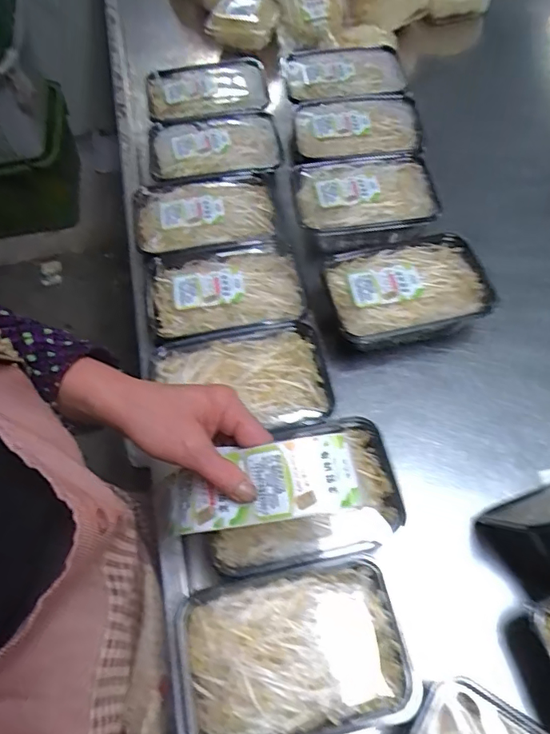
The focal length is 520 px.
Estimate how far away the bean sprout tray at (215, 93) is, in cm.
77.1
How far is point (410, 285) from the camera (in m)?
0.58
